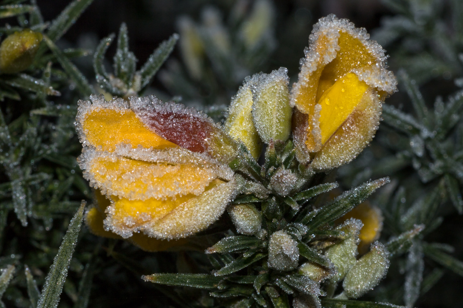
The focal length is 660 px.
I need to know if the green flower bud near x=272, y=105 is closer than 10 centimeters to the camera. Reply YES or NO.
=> YES
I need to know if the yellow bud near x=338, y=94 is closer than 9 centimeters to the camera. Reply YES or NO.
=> YES
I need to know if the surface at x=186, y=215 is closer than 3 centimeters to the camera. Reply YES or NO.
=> NO
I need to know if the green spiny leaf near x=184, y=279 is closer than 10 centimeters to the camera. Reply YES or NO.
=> YES
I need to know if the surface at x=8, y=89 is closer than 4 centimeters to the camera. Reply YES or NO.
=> NO
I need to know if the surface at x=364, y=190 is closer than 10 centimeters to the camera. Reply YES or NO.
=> YES
